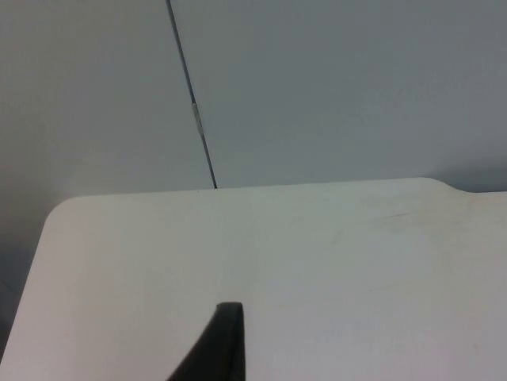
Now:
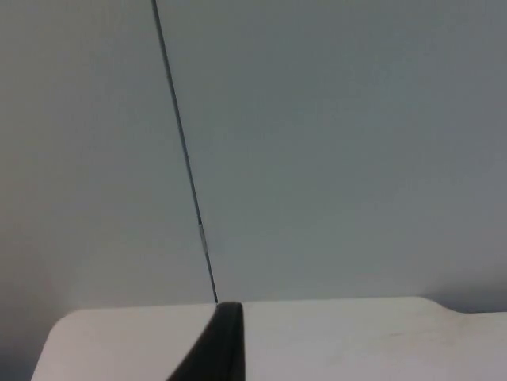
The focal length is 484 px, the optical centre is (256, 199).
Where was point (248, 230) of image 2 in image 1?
[246, 109]
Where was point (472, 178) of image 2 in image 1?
[494, 43]
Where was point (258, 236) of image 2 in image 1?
[257, 115]
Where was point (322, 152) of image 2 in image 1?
[328, 13]
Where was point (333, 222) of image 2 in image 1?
[338, 98]
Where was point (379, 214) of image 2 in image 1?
[389, 87]
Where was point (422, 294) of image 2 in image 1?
[428, 175]
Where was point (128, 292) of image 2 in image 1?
[123, 177]
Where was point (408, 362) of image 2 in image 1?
[410, 241]
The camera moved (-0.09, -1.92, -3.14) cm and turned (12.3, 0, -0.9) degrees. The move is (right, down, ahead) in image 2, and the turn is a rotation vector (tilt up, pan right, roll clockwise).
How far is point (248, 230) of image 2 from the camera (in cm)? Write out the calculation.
Same point in image 1: (246, 109)
Lens distortion: small
Corrected for the turn = (246, 109) rotated by (-12.3, 0, 0.9) degrees = (247, 214)
Shift in y = 214 − 230 = -16 px
Pixels from centre = 214 − 199 = 15 px
Depth = (focal length × move down − pixels from centre × move ahead) / shift = (484 × (-1.92) − 15 × (-3.14)) / (-16) = (-929.28 − (-47.1)) / (-16) = -882.18 / (-16) = 55.1 cm
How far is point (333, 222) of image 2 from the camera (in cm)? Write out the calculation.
Same point in image 1: (338, 98)
Lens distortion: small
Corrected for the turn = (338, 98) rotated by (-12.3, 0, 0.9) degrees = (337, 205)
Shift in y = 205 − 222 = -17 px
Pixels from centre = 205 − 199 = 6 px
Depth = (focal length × move down − pixels from centre × move ahead) / shift = (484 × (-1.92) − 6 × (-3.14)) / (-17) = (-929.28 − (-18.84)) / (-17) = -910.44 / (-17) = 53.6 cm
